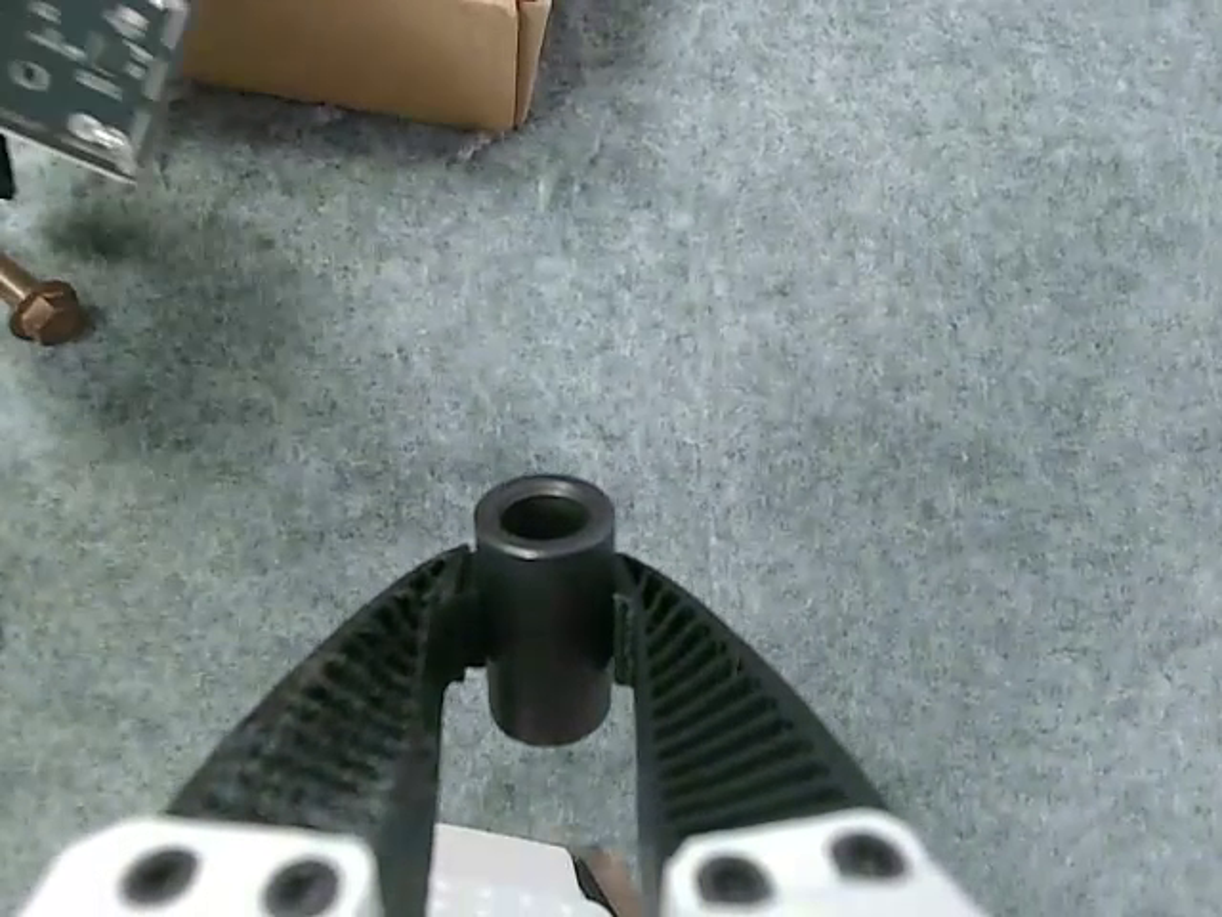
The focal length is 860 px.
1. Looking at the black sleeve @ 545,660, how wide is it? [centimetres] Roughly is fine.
2cm
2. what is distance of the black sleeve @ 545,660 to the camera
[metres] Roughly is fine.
0.12m
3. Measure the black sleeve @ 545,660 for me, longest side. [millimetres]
42mm
